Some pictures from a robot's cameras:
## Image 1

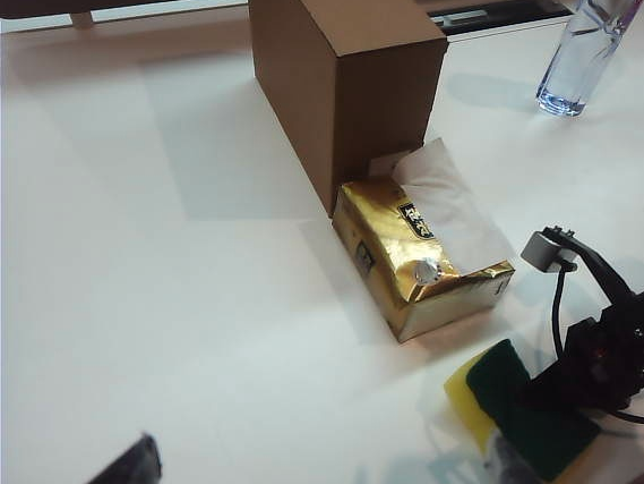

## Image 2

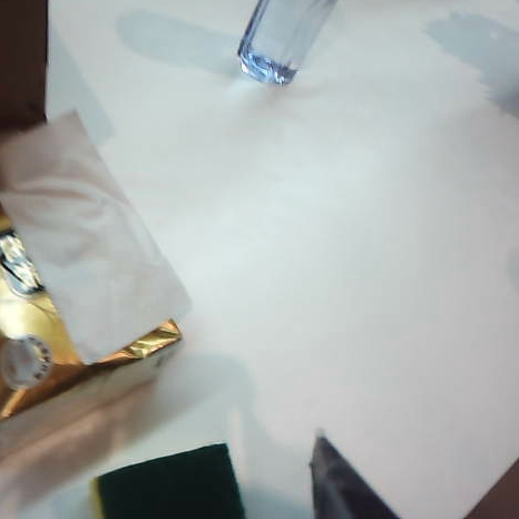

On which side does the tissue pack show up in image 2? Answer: Left.
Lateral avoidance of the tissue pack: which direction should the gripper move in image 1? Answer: Left.
